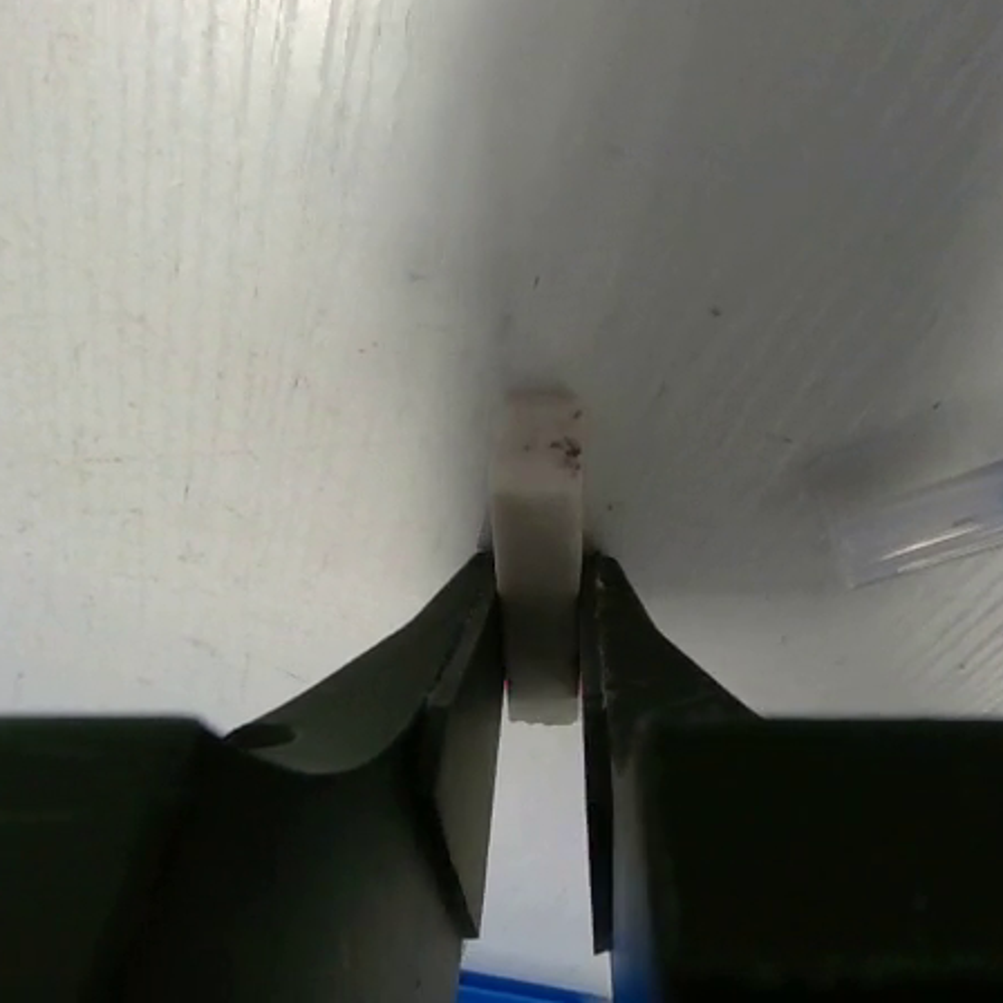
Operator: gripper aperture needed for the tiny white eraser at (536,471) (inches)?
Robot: I'd put it at 0.5 in.
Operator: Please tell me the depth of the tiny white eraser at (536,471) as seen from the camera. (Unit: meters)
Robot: Looks like 0.117 m.
